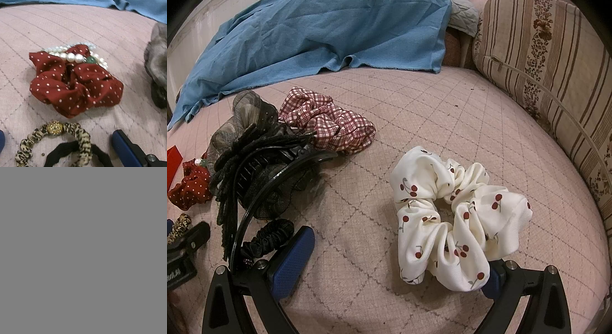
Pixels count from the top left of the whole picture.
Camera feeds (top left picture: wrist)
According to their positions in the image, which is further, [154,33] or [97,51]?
[97,51]

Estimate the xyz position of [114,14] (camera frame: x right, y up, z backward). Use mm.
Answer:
(92, 185, -298)

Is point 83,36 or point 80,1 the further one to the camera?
point 80,1

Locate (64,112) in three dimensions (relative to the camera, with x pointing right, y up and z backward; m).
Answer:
(-0.014, -0.021, -0.090)

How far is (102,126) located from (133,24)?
26.9 centimetres

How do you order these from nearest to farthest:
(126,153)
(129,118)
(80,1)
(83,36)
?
1. (126,153)
2. (129,118)
3. (83,36)
4. (80,1)

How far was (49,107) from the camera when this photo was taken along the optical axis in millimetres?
115

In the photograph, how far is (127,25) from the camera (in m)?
0.26

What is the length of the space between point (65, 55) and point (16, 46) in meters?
0.09

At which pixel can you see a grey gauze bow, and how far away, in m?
[162,63], 0.108 m

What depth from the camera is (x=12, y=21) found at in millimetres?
224

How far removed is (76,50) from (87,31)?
9.8 cm

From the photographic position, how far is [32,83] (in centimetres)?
9.7

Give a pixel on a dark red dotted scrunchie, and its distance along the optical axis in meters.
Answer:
[76,84], 0.095 meters

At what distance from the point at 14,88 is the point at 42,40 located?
0.304ft

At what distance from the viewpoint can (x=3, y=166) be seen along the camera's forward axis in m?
0.07

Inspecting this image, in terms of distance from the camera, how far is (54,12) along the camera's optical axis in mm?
263

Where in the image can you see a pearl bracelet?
(74,55)

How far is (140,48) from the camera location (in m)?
0.21

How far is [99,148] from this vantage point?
9.1 cm

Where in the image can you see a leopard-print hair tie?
(53, 153)
